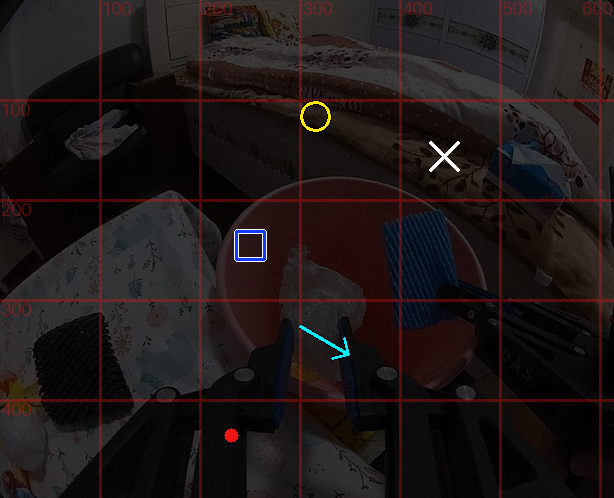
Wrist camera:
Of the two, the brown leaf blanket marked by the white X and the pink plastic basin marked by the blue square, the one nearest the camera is the pink plastic basin.
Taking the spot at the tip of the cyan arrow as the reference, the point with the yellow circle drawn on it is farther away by 409 millimeters.
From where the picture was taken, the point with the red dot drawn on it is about 49 millimeters away.
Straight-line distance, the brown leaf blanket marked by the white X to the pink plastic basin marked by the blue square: 365 millimeters.
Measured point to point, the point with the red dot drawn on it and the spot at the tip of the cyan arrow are 54 millimeters apart.
